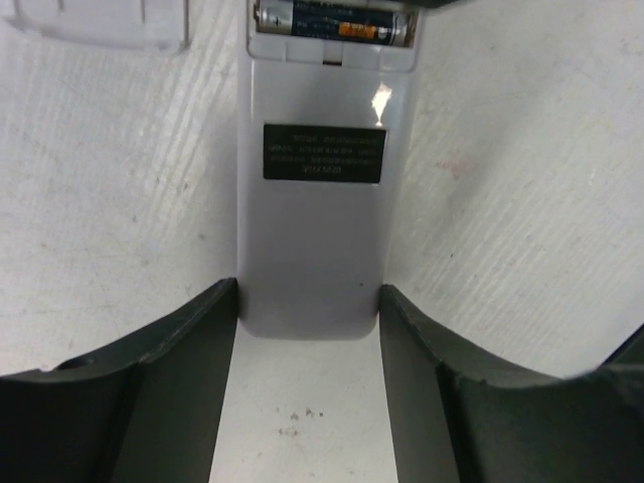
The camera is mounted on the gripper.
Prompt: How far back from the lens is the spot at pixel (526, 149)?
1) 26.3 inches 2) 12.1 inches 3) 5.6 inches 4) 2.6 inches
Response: 3)

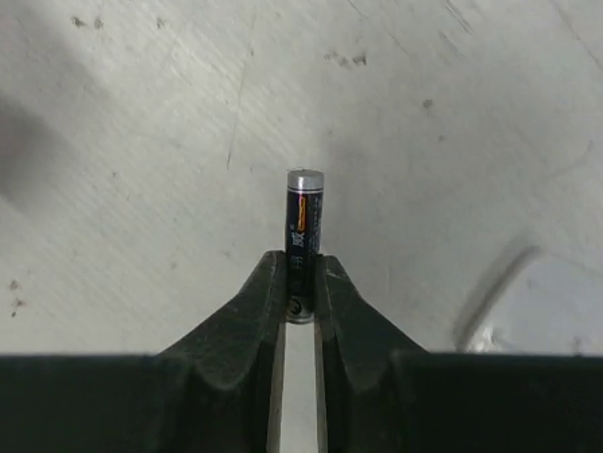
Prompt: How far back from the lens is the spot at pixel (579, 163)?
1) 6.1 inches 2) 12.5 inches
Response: 1)

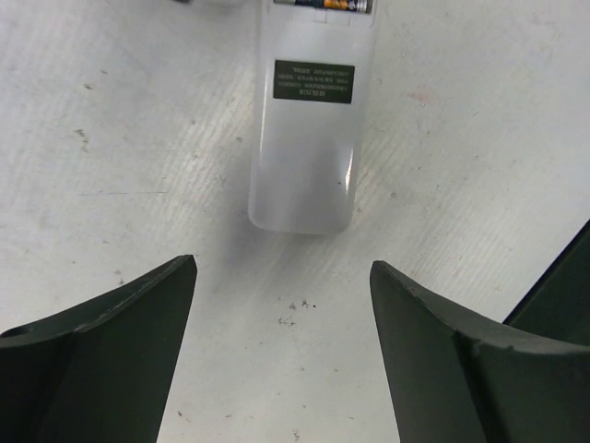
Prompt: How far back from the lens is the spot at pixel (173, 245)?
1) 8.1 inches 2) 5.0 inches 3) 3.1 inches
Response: 1)

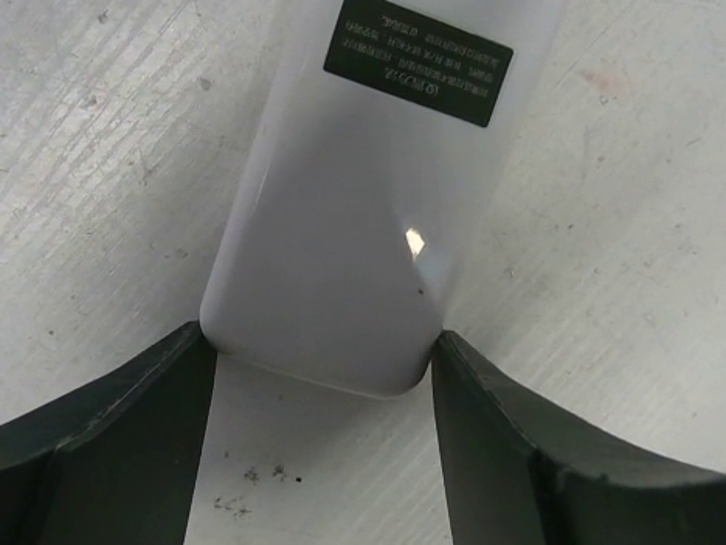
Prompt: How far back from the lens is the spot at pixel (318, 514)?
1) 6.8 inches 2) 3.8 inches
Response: 1)

